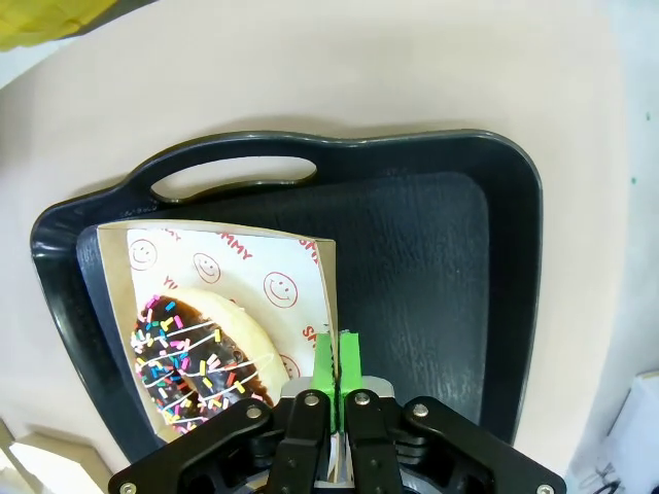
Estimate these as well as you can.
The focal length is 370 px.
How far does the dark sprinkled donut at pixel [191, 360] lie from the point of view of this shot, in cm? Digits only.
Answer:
16
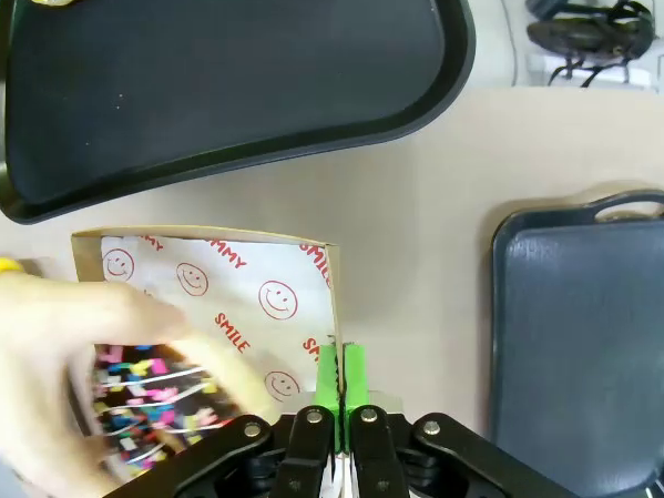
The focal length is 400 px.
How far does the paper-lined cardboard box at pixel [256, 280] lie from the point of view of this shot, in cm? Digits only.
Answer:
15
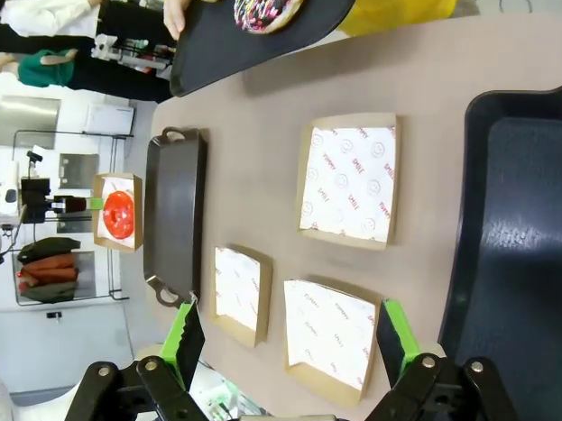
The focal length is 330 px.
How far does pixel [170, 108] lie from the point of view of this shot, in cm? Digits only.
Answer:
77
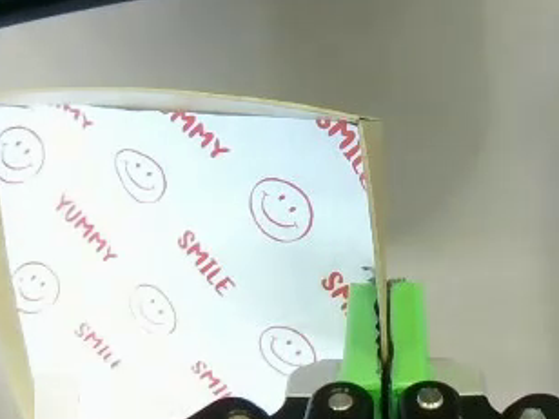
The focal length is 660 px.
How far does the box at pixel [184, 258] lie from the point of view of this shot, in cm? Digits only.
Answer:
17
